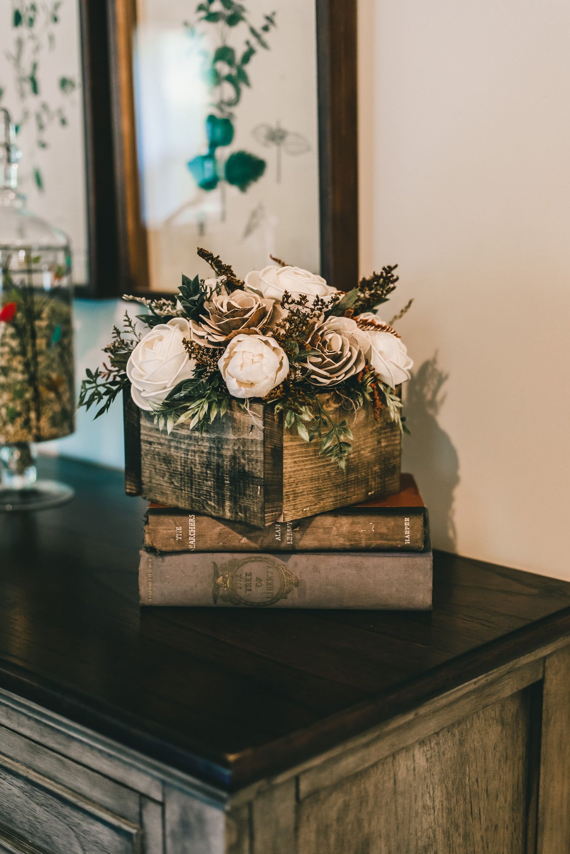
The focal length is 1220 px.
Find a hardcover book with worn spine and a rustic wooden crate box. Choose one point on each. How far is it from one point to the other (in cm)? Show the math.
Hardcover book with worn spine: pixel (290, 580), depth ≈ 91.3 cm
Rustic wooden crate box: pixel (257, 466), depth ≈ 87.2 cm
Offset in the image plane ≈ 8.9 cm
Depth offset = 91.3 - 87.2 = 4.1 cm
Distance = √(offset in the image plane² + depth offset²) = √(8.9² + 4.1²) = 9.8 cm
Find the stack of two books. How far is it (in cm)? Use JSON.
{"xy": [292, 559], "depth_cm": 90.8}
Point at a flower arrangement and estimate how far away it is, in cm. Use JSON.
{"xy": [261, 351], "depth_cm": 84.4}
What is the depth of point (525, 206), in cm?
97.5
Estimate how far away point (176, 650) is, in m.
0.865
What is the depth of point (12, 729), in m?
0.856
